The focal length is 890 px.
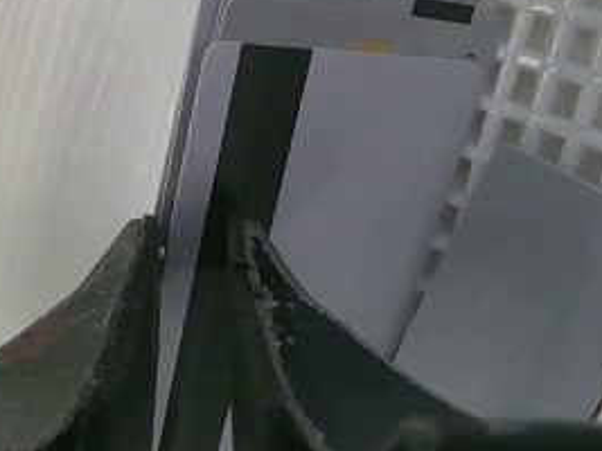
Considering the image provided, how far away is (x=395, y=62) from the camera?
13.9cm

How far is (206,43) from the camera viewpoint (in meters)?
0.119

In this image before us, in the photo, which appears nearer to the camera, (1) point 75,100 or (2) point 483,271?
(2) point 483,271

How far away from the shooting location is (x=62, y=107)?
216 millimetres

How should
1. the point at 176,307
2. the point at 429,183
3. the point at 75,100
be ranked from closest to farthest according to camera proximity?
1. the point at 176,307
2. the point at 429,183
3. the point at 75,100

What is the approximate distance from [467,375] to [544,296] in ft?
0.069

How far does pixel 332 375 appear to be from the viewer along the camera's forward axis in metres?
0.087

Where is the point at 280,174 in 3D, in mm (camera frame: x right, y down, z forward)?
(-3, -8, 135)

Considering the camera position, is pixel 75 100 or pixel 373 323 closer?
pixel 373 323

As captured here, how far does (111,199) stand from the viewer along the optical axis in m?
0.215

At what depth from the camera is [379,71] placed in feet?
0.453

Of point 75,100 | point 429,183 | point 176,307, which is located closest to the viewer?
point 176,307

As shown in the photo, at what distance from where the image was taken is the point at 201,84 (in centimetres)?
11.9

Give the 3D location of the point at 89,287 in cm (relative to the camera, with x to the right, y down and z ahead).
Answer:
(-2.7, 0.8, 11.0)

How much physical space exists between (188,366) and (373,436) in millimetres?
77

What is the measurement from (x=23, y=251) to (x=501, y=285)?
0.130 meters

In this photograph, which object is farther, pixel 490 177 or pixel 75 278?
pixel 75 278

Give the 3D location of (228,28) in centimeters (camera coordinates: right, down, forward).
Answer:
(-1.0, -2.7, 11.8)

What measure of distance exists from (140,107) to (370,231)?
7.7cm

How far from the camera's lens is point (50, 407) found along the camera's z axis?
0.075m

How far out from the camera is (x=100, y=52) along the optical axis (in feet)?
0.677

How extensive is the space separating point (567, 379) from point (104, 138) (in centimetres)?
11.6

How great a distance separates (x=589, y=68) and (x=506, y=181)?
0.96 inches
